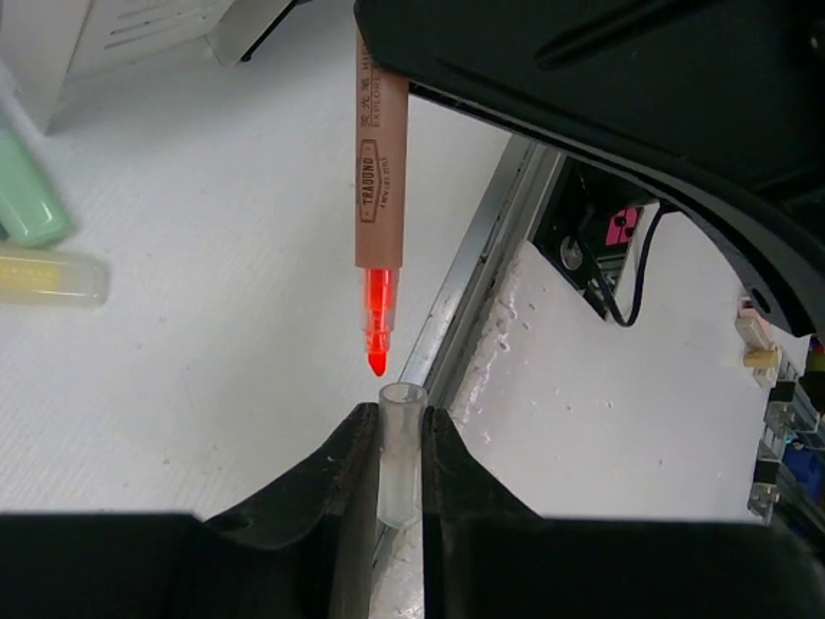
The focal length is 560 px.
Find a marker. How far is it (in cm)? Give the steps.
Pixel: (383, 115)
Endpoints: (380, 375), (383, 71)
Size in the image = √((383 - 380)² + (375 - 71)²) = 304 px
Real size ≈ 6.7 cm
Depth = focal length × real size / size in the image = 560 × 6.7 / 304 = 12.3 cm
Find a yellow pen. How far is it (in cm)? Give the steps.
Pixel: (2, 273)
Endpoints: (33, 301), (37, 250)
Size in the image = √((37 - 33)² + (301 - 250)²) = 51 px
Real size ≈ 2.2 cm
Depth = focal length × real size / size in the image = 560 × 2.2 / 51 = 24.2 cm
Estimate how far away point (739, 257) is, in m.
0.129
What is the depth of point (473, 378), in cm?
41.4
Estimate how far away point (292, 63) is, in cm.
32.7
